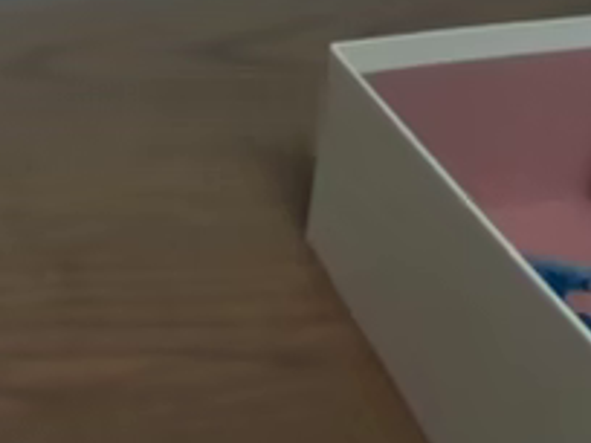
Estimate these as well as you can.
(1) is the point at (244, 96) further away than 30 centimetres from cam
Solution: yes
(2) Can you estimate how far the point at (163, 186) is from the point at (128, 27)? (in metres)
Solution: They're about 0.170 metres apart.
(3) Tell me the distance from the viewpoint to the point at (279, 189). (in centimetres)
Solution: Around 43.6 centimetres.
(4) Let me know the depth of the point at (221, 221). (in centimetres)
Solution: Its depth is about 41.3 centimetres.
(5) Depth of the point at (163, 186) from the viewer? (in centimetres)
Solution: 42.9 centimetres, roughly.
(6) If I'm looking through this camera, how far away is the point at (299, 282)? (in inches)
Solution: Roughly 15.1 inches from the viewpoint.
